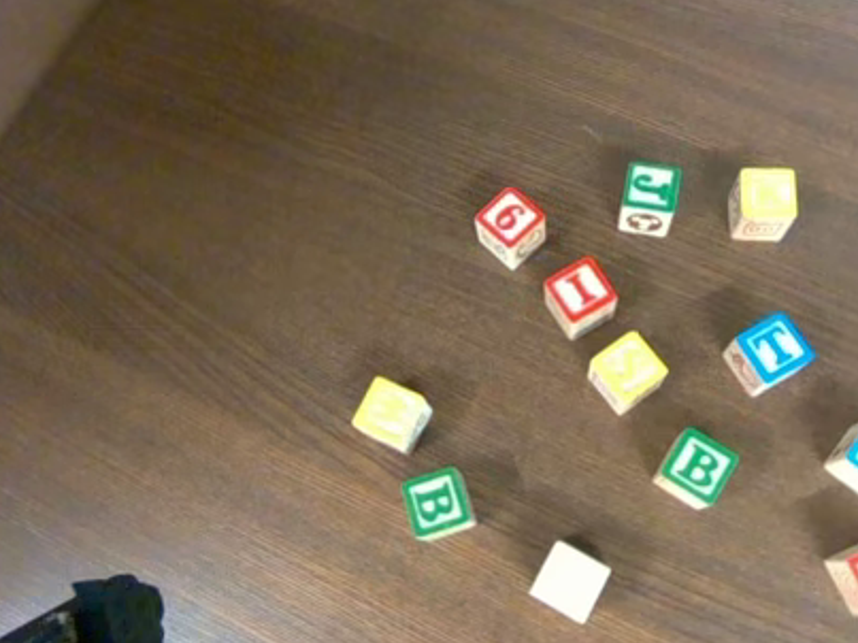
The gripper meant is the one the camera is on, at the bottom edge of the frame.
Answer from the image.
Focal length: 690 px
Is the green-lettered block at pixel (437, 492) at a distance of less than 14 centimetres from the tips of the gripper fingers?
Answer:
No
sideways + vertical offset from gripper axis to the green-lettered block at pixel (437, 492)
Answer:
Left by 3.2 centimetres and down by 14.3 centimetres
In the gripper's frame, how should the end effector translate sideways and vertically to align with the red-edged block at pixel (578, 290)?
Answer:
Right by 4.3 centimetres and down by 5.8 centimetres
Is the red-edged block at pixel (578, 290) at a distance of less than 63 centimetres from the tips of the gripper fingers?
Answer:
Yes
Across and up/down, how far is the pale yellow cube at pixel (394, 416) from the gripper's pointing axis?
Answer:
Left by 5.6 centimetres and down by 11.4 centimetres
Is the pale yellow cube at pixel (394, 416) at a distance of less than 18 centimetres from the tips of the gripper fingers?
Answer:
No
